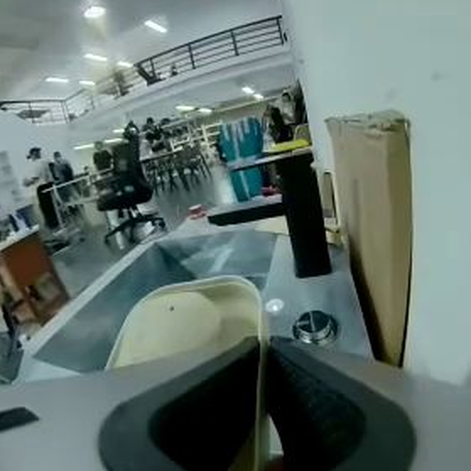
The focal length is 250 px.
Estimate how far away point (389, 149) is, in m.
0.162
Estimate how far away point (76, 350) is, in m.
0.348
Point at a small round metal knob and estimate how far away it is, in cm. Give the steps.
Position in the image: (313, 324)
Edge pixels: (292, 328), (338, 328)
Size in pixels = 338 - 292 = 46 px
True size: about 5.0 cm
Distance from the camera = focal length * true size / size in pixels = 250 * 5.0 / 46 = 27.2 cm
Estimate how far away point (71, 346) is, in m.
0.341
